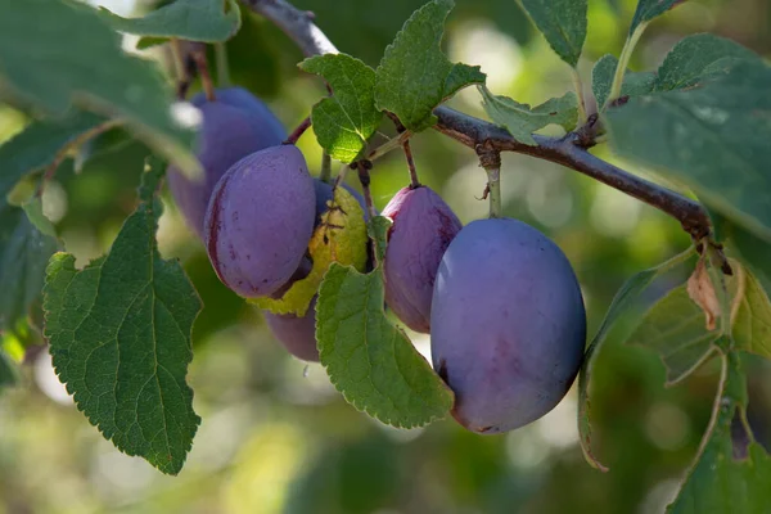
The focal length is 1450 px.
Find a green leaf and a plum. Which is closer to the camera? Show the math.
Green leaf: at (129, 338), depth ≈ 32.9 cm
Plum: at (505, 324), depth ≈ 29.2 cm
Compare the depths: 29.2 < 32.9
Closer: plum
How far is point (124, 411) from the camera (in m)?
0.325
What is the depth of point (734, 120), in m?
0.275
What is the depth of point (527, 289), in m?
0.295
